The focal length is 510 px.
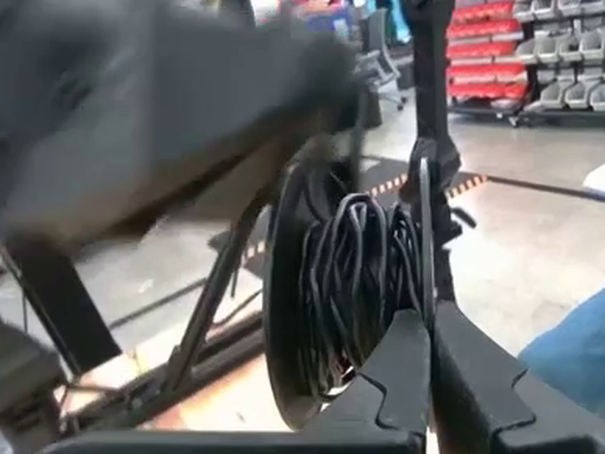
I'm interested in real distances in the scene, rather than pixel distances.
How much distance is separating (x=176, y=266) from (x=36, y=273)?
2.244 m

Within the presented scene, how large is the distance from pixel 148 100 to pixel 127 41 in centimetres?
1.2

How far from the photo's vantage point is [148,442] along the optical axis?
0.118ft

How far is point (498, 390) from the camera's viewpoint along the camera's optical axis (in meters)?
0.063

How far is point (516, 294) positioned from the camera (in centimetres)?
190.2

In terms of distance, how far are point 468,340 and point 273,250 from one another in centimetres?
5.6

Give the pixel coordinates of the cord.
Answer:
[353, 275]

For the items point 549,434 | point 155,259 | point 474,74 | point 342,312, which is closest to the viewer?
point 549,434

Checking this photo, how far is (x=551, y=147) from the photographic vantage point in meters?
3.206

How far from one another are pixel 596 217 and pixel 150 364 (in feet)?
7.284

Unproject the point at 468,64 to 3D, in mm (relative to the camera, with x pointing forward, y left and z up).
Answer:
(3847, -1305, 1277)

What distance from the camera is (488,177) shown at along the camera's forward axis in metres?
3.054

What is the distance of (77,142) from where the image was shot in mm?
107

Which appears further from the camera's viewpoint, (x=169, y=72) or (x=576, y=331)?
(x=576, y=331)

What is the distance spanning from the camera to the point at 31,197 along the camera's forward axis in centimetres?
10.9

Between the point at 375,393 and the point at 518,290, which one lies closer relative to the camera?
the point at 375,393

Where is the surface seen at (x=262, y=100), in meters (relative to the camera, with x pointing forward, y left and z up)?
(0.091, 0.006, 0.022)

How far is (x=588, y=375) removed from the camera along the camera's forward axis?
639 mm
